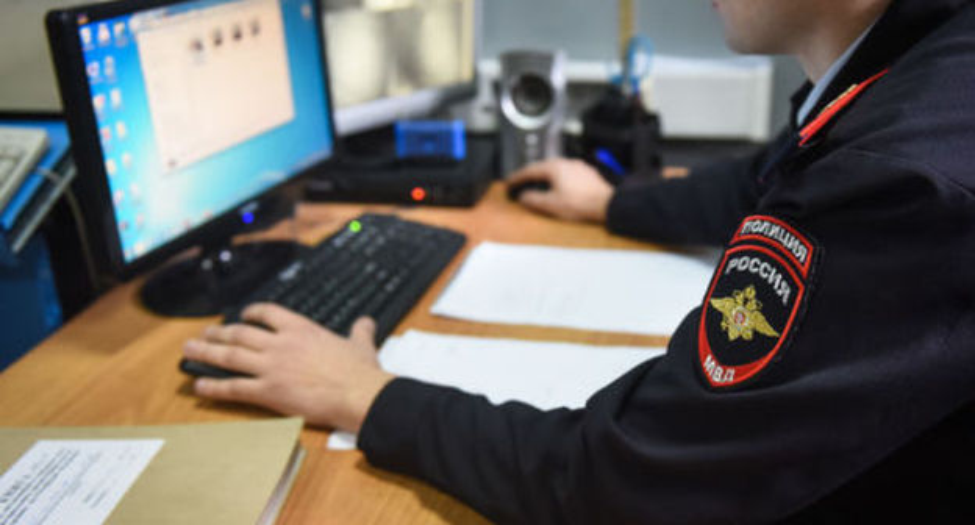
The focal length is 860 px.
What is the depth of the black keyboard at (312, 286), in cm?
116.2
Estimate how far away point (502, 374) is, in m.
0.977
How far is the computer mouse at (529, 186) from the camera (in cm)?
150.9
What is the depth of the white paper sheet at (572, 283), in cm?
117.7
